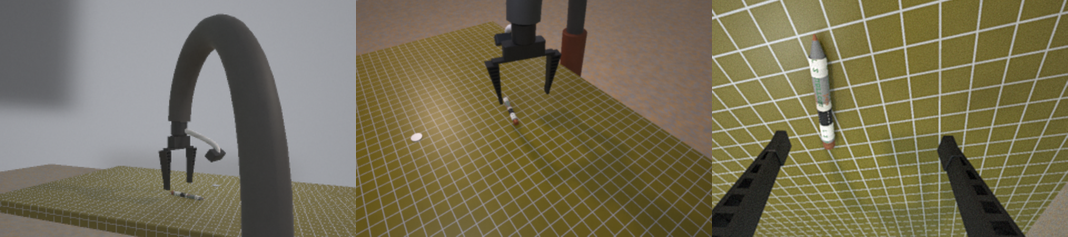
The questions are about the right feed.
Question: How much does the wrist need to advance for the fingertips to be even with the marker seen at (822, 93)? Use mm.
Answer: About 27 mm along the axis.

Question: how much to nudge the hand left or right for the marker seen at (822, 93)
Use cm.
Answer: I'd say 3.2 cm left.

